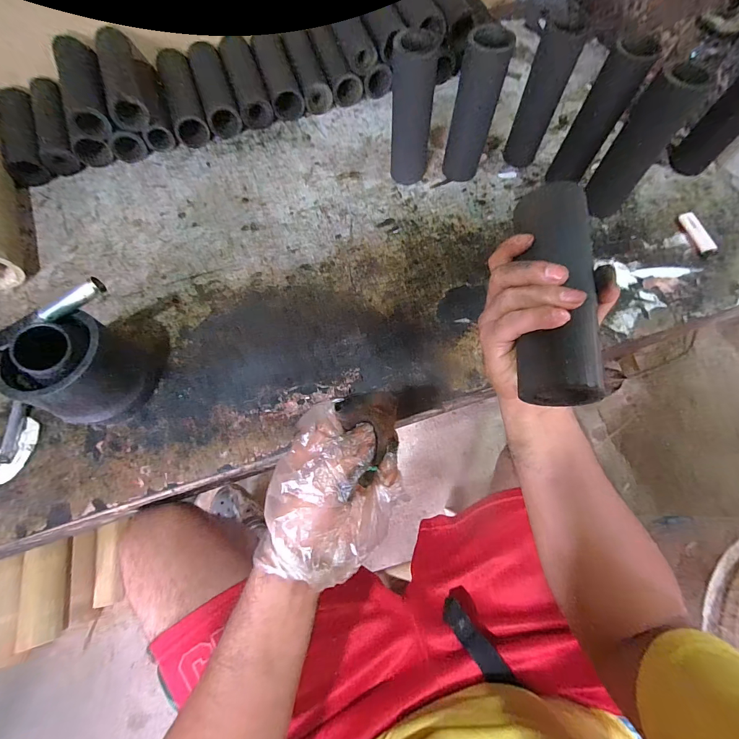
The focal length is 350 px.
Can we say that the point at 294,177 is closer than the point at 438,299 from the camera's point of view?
No

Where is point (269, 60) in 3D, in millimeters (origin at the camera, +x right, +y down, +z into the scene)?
(-177, -548, 618)

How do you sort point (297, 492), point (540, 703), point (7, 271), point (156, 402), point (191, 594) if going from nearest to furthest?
point (297, 492), point (540, 703), point (191, 594), point (156, 402), point (7, 271)

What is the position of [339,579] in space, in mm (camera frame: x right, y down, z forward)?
(-23, 161, 267)

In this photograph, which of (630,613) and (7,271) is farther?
(7,271)

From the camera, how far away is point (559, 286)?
0.248m

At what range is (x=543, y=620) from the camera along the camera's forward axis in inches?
14.84

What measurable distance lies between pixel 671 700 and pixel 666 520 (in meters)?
0.583

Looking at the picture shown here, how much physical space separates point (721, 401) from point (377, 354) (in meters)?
0.935

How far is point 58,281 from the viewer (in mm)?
515

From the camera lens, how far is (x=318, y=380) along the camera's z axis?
0.447 metres

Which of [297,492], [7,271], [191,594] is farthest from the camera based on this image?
[7,271]

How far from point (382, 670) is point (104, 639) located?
78.2cm

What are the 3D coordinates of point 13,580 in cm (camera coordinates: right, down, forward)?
(-71.8, 42.5, 70.3)

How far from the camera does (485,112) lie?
0.467 m

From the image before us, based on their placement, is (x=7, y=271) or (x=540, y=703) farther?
(x=7, y=271)

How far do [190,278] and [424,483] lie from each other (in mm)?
719

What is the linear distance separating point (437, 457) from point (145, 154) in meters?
0.893

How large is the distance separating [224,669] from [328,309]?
386mm

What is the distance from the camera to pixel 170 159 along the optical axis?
595 millimetres

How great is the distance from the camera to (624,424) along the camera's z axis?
92.4cm

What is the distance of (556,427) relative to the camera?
30.4 cm

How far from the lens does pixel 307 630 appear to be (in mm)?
285
